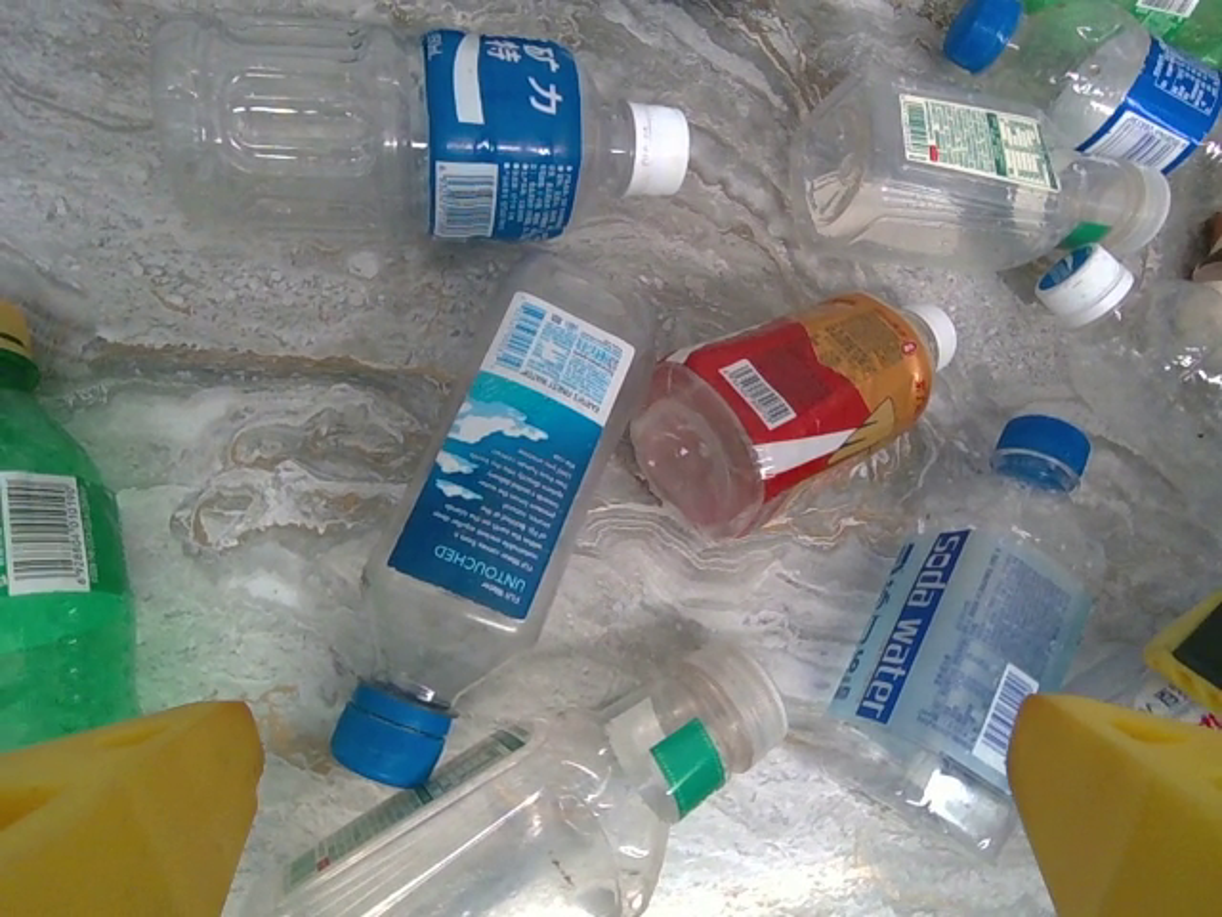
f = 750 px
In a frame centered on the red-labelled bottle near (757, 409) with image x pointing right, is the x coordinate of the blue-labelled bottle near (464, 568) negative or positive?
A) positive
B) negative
B
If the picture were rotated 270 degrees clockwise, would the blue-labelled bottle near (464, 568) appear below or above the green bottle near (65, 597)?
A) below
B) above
B
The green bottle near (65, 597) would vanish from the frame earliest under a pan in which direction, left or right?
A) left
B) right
B
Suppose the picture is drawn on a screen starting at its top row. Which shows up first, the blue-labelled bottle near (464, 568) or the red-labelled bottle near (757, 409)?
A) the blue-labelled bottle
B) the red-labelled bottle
B
